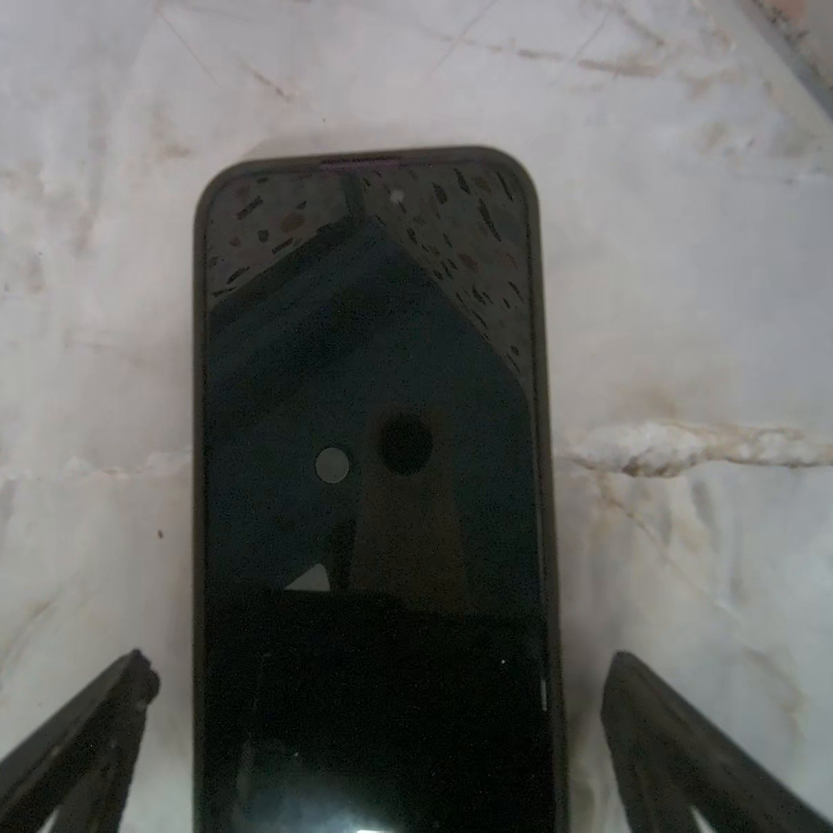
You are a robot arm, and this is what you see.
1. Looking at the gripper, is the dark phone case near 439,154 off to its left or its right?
Right, no doubt.
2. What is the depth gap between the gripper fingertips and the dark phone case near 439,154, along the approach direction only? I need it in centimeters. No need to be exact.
About 5 centimeters along the axis.
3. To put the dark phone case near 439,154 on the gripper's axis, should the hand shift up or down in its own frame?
You'd move up.
